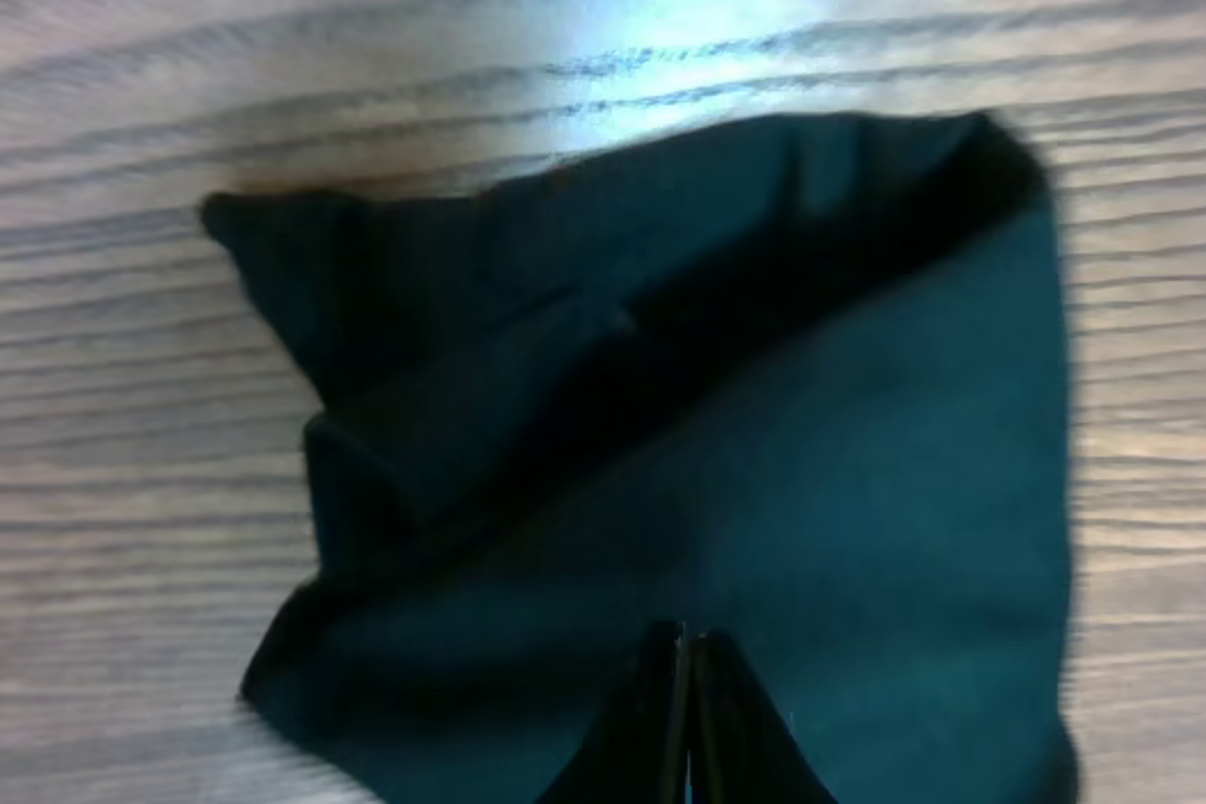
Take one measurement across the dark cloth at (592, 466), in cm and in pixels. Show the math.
Real size ~ 20.5 cm
Endpoints: (310, 472), (1068, 456)
Size in pixels = sqrt((1068 - 310)**2 + (472 - 456)**2) = 758 px
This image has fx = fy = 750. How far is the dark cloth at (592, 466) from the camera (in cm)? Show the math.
Distance from the camera = focal length * real size / size in pixels = 750 * 20.5 / 758 = 20.3 cm
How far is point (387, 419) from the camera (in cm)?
16.9
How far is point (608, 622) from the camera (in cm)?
19.4
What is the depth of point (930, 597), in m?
0.22
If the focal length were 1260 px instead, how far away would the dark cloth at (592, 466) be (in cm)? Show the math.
Distance from the camera = focal length * real size / size in pixels = 1260 * 20.5 / 758 = 34.1 cm
